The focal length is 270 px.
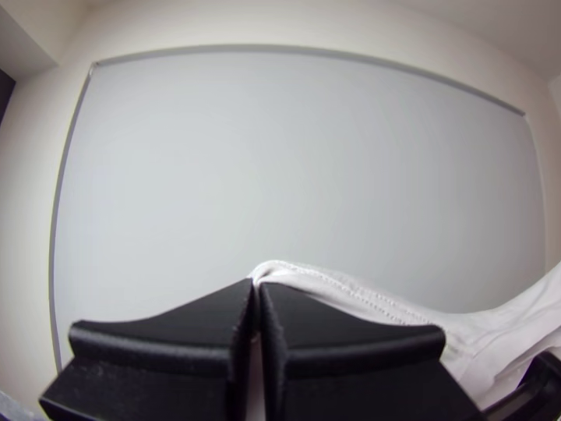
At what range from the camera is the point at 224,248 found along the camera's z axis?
63.7 centimetres

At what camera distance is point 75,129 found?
66.6cm

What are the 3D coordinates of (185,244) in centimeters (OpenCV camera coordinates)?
(-23.4, 8.4, 63.3)

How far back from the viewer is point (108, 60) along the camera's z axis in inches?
27.52

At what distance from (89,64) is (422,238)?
125.7cm

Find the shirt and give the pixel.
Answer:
[383, 304]

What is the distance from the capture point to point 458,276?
65.7cm

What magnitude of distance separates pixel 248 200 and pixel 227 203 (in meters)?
0.05

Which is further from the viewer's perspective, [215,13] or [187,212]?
[215,13]

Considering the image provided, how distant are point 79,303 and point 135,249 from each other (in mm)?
271

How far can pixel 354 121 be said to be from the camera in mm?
701

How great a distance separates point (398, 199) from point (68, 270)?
37.96 inches

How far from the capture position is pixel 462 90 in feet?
2.45

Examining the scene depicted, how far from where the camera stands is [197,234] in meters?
0.64

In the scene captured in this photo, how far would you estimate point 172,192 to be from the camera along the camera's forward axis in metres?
0.65

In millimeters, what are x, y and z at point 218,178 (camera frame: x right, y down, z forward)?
(-154, -82, 662)

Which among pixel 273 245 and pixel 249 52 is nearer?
pixel 273 245
